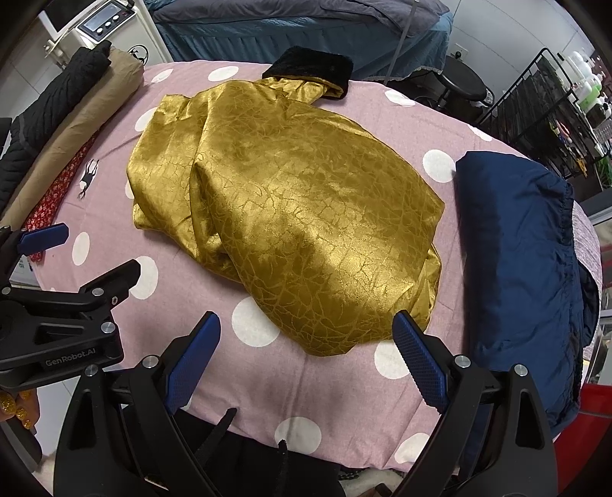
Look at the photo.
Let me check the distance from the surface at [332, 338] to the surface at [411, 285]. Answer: 8.1 cm
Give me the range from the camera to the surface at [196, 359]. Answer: 8.6 cm
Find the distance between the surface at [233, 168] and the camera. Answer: 18.9 cm
